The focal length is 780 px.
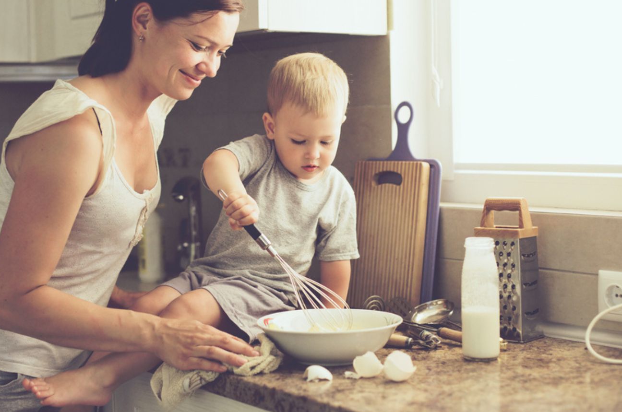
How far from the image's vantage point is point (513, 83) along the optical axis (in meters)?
1.57

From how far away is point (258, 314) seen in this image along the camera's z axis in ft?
4.52

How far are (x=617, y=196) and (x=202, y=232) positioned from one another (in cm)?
109

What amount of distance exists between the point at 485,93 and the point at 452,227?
294mm

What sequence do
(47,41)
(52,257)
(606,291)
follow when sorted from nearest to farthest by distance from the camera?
1. (52,257)
2. (606,291)
3. (47,41)

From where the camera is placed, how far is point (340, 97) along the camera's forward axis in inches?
54.0

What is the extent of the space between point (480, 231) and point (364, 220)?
310mm

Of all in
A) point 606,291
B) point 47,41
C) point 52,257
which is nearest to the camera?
point 52,257

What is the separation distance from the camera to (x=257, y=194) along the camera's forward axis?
1427 millimetres

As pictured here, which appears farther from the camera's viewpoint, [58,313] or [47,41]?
[47,41]

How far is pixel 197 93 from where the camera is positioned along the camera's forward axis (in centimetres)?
212

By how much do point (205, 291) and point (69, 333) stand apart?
270 millimetres

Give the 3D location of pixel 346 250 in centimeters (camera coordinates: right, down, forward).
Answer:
(7, 9, 149)

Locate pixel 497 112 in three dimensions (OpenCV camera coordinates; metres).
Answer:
(0.38, -0.19, 1.60)

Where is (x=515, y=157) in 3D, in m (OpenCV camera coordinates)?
(0.41, -0.10, 1.58)

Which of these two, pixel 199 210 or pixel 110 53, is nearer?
pixel 110 53

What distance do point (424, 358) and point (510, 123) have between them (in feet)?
1.91

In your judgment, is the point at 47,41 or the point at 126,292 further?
the point at 47,41

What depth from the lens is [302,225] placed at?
1448mm

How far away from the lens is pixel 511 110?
5.17 feet

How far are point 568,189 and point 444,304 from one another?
12.5 inches

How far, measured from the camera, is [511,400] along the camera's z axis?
1.01 m

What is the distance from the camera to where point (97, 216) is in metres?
1.17
